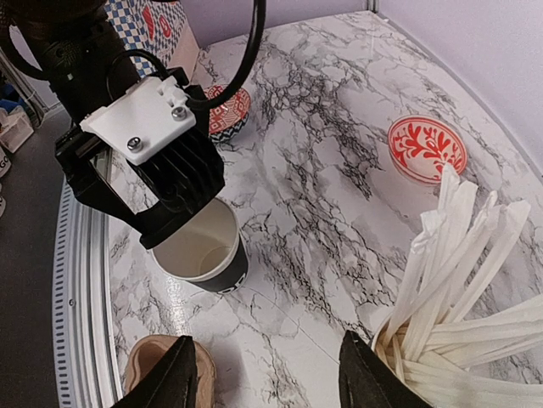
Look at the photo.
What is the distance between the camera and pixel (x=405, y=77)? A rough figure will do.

about 50 cm

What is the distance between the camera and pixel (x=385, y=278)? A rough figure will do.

about 32 cm

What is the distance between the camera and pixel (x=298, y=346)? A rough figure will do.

about 30 cm

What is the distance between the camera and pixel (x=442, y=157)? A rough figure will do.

about 37 cm

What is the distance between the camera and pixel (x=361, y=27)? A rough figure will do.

about 62 cm

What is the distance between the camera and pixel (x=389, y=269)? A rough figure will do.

about 33 cm

